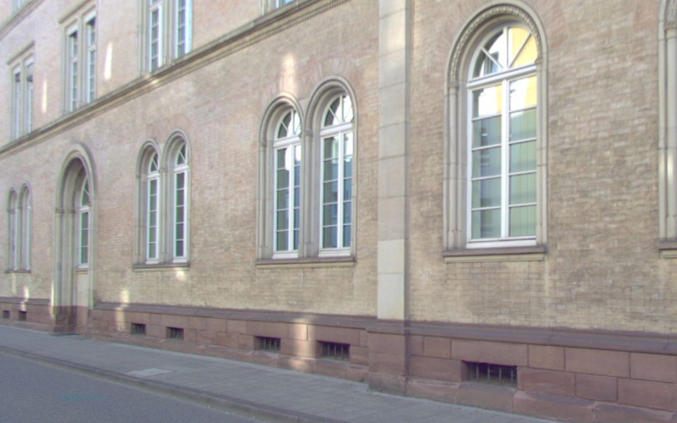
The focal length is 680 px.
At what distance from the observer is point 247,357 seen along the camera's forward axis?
39.8 feet

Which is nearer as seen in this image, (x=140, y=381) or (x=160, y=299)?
(x=140, y=381)

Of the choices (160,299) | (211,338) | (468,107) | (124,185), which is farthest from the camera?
(124,185)

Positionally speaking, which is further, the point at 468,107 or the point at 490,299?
the point at 468,107

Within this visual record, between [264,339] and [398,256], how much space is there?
13.9 ft

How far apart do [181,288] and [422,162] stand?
756 cm

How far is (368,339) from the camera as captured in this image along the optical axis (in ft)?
31.8

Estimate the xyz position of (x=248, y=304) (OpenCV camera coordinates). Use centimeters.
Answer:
(-157, 163, 1251)

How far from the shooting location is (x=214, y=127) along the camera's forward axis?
1389 cm

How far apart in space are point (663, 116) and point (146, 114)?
41.4 ft

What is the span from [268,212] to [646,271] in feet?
24.5

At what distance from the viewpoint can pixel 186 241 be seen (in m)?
15.1

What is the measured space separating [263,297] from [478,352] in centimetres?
529

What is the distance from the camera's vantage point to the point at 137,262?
16.5m

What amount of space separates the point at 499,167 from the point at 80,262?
15.6 m

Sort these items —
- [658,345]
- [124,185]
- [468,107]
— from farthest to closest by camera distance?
[124,185] → [468,107] → [658,345]

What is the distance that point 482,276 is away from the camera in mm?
7774

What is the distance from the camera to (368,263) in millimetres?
9935

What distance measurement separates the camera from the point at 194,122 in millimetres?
14546

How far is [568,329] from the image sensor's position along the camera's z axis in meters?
6.81

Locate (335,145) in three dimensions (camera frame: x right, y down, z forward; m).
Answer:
(-0.01, -1.04, 11.34)

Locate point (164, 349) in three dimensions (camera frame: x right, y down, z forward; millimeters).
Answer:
(-3578, 2819, 14757)
